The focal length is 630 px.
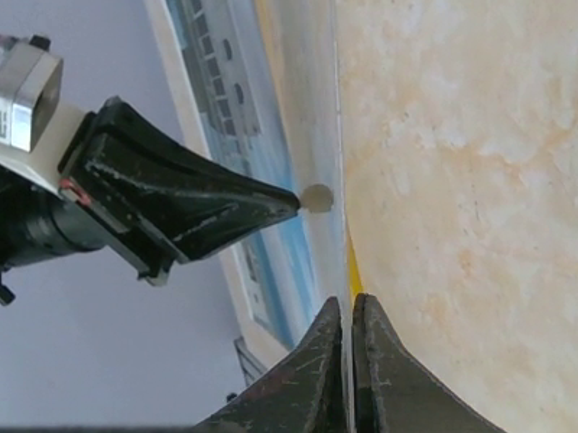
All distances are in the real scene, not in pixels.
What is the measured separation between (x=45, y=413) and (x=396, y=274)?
0.66 m

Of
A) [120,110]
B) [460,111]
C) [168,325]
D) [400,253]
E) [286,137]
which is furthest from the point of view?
[168,325]

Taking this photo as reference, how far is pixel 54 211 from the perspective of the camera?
1.336ft

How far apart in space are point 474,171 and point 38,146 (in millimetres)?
240

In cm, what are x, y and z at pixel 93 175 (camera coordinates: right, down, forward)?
(-10.8, -2.3, 36.8)

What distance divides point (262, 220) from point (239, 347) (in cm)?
55.0

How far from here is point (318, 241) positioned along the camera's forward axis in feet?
1.43

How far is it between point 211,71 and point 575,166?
425mm

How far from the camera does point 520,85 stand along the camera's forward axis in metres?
0.20

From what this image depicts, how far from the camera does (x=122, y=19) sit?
0.83 meters

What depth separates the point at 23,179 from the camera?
16.17 inches

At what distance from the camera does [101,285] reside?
33.53 inches

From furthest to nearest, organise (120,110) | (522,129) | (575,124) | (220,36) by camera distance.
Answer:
(220,36), (120,110), (522,129), (575,124)

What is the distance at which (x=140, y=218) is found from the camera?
1.265ft

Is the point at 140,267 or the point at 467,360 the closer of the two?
the point at 467,360

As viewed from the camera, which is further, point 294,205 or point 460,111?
point 294,205

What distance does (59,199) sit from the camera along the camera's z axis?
400mm

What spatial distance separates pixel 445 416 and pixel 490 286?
193mm

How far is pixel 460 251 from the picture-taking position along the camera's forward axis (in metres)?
0.27

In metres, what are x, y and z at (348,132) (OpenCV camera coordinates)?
(0.034, -0.047, 0.346)

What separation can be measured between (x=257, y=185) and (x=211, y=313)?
1.787 feet

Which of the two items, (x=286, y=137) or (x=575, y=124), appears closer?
(x=575, y=124)

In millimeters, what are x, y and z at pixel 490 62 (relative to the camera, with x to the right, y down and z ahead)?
(72, -55, 216)
